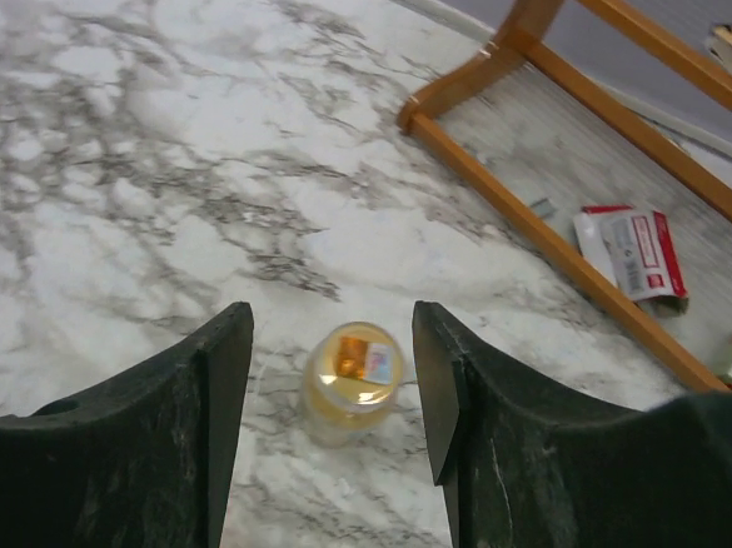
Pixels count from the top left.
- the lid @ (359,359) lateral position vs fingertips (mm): right: 9
